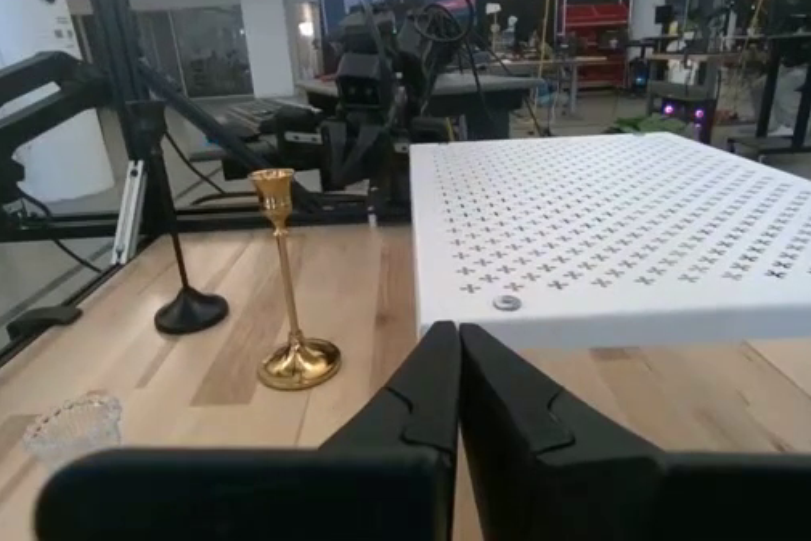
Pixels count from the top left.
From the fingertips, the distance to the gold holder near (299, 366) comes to 332 mm.
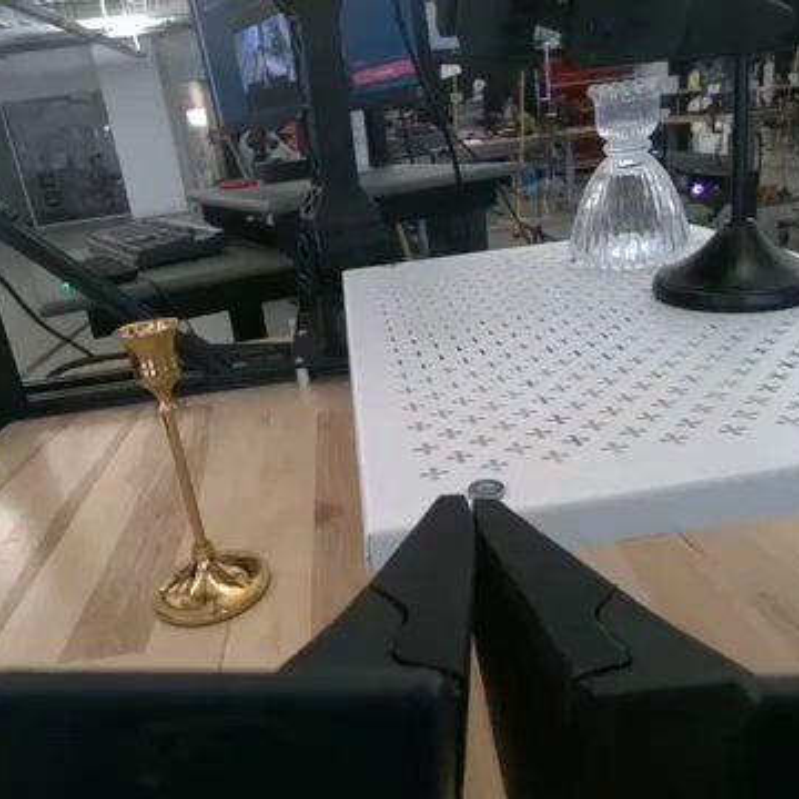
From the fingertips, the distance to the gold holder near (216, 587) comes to 337 mm.
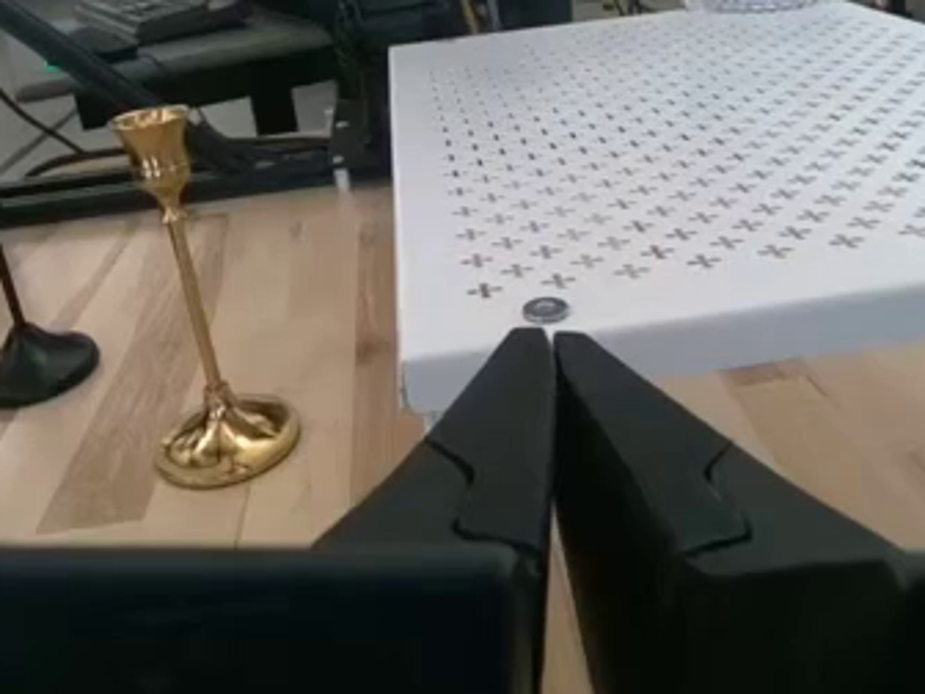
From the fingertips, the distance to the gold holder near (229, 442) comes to 337 mm.
